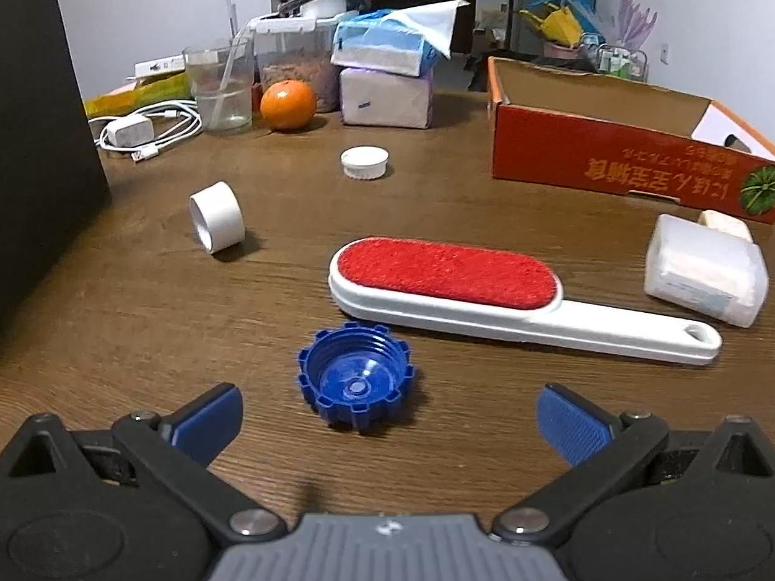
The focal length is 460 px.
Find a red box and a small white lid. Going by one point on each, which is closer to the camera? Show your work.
Red box: at (567, 129), depth ≈ 35.8 cm
Small white lid: at (367, 160), depth ≈ 39.6 cm
Comparison: 35.8 < 39.6
Closer: red box
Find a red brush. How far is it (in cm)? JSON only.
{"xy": [415, 283], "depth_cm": 24.0}
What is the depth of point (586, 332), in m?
0.226
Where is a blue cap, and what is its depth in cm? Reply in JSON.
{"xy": [357, 373], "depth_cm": 22.0}
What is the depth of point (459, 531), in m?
0.057
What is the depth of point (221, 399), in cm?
12.4
